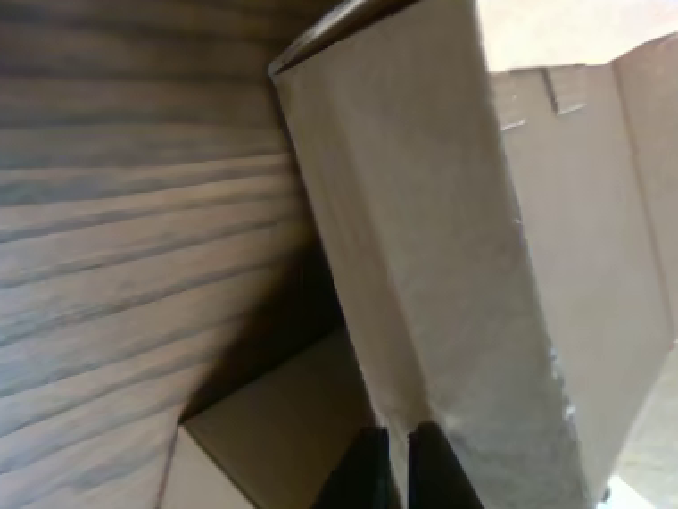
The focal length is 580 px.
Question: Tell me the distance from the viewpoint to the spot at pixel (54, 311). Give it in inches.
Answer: Depth: 3.9 in.

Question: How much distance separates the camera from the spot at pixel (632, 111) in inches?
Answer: 8.7 in or so.

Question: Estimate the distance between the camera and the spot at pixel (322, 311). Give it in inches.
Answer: I'd say 7.2 in.

